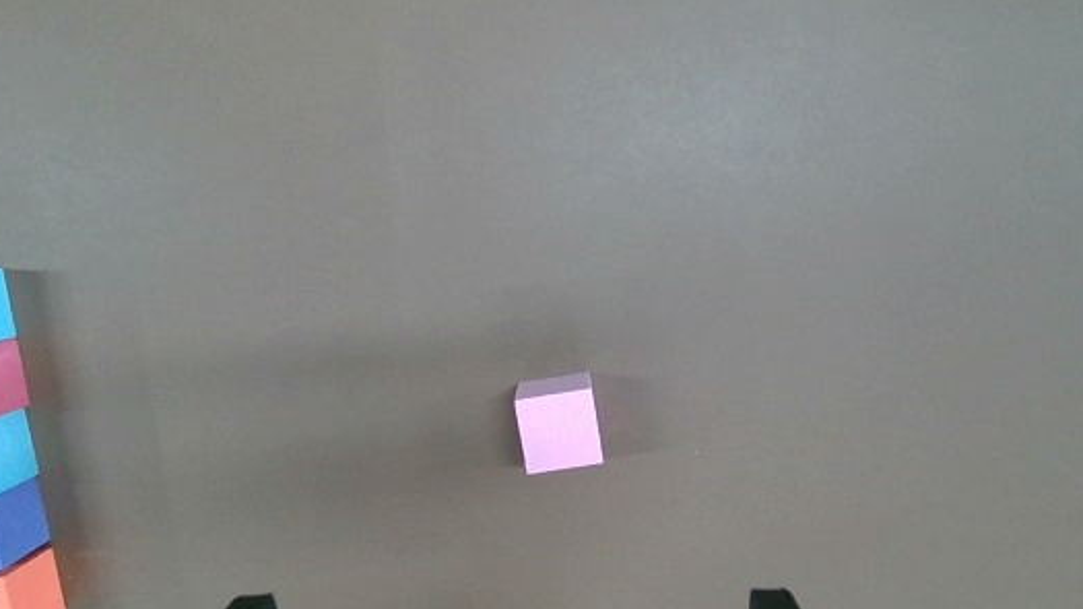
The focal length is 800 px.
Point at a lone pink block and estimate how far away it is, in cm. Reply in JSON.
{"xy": [558, 424], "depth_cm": 61.0}
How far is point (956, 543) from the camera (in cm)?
68.0
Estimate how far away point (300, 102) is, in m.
0.641
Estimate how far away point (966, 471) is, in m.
0.671
